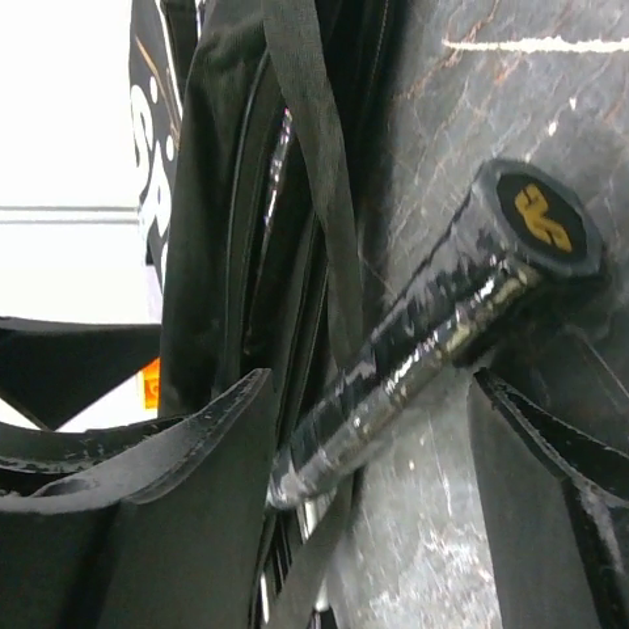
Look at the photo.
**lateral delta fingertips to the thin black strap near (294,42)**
2.4 centimetres to the left

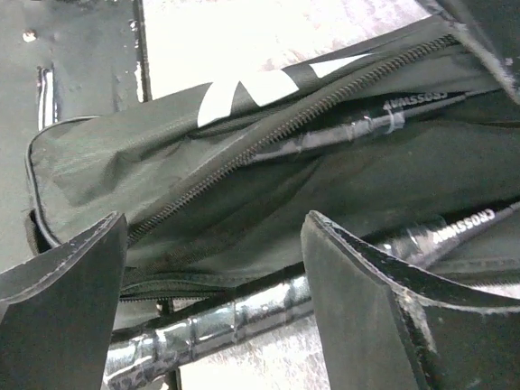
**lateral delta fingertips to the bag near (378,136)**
8.6 centimetres to the right

